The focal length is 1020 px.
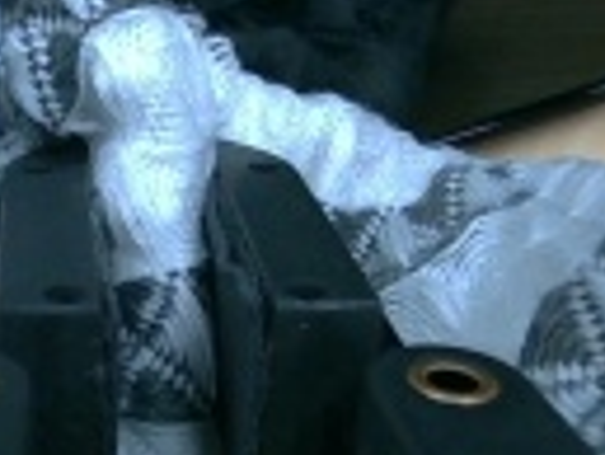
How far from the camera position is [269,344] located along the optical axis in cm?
8.3

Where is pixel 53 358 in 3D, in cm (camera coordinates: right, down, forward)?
(-2.0, 1.1, 7.9)

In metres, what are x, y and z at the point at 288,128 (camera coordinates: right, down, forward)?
(-0.002, -0.011, 0.117)

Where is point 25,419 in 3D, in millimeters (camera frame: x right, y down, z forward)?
(-19, 13, 69)

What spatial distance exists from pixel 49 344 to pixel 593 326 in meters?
0.05

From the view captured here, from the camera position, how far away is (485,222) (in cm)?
11.2

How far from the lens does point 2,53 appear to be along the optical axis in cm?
10.2

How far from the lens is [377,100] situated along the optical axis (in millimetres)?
132

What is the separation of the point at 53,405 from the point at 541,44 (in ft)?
0.30

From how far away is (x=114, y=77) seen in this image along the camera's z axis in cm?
10.3

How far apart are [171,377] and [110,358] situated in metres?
0.01

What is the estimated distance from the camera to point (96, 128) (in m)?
0.10

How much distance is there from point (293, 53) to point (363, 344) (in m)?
0.06

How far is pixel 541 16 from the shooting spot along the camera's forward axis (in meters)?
0.15

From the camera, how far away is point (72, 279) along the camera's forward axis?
8.4 cm

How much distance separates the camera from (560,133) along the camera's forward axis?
0.14m
